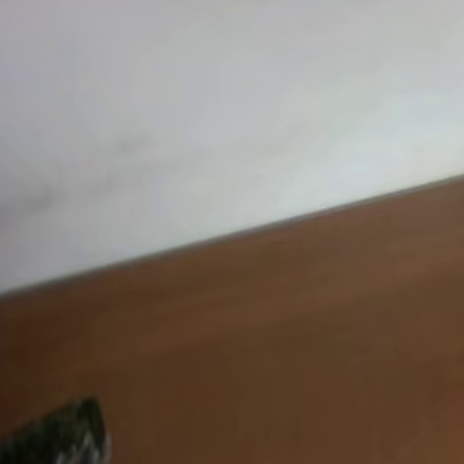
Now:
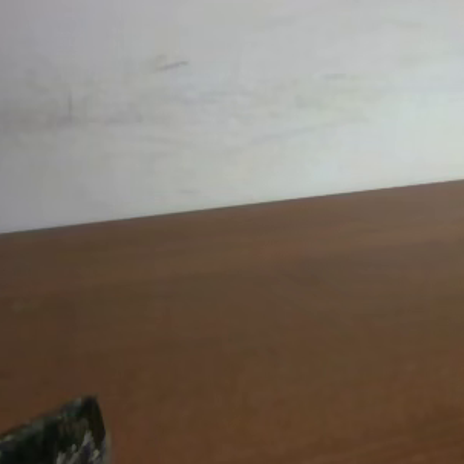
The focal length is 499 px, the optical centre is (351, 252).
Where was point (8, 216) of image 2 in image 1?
[15, 269]
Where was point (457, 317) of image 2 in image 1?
[413, 387]
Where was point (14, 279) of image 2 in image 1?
[45, 348]
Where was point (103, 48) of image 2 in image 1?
[64, 134]
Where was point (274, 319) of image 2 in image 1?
[270, 394]
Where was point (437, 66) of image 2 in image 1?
[402, 95]
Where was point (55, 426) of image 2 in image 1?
on the gripper
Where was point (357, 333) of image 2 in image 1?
[335, 409]
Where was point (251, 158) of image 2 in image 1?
[227, 194]
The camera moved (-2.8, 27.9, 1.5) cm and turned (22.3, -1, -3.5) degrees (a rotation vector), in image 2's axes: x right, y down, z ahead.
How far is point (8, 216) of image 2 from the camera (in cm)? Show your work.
Same point in image 1: (15, 269)
Lens distortion: small
Corrected for the turn = (15, 269) rotated by (-22.3, 1, 3.5) degrees = (-7, 452)
Disparity in y = 452 - 216 = 236 px
Pixels from centre = 452 - 252 = 200 px
Depth = (focal length * move down - pixels from centre * move ahead) / disparity = (499 * 27.9 - 200 * 1.5) / 236 = (13922.1 - 300) / 236 = 13622.1 / 236 = 57.7 cm
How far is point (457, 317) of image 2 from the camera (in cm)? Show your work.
Same point in image 1: (413, 387)
Lens distortion: small
Corrected for the turn = (413, 387) rotated by (-22.3, 1, 3.5) degrees = (419, 640)
Disparity in y = 640 - 317 = 323 px
Pixels from centre = 640 - 252 = 388 px
Depth = (focal length * move down - pixels from centre * move ahead) / disparity = (499 * 27.9 - 388 * 1.5) / 323 = (13922.1 - 582) / 323 = 13340.1 / 323 = 41.3 cm
